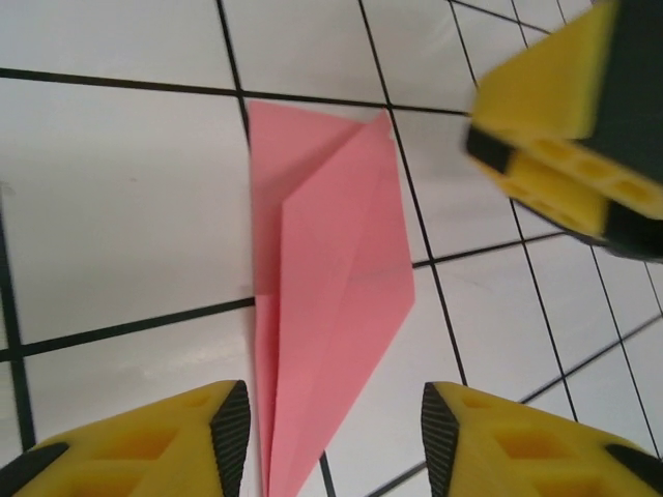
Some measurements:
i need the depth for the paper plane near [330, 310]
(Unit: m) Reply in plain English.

Roughly 0.199 metres.

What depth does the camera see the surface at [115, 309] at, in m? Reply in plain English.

0.150 metres, roughly.

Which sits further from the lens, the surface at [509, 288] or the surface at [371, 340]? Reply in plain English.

That's the surface at [509, 288].

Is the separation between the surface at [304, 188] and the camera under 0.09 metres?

No

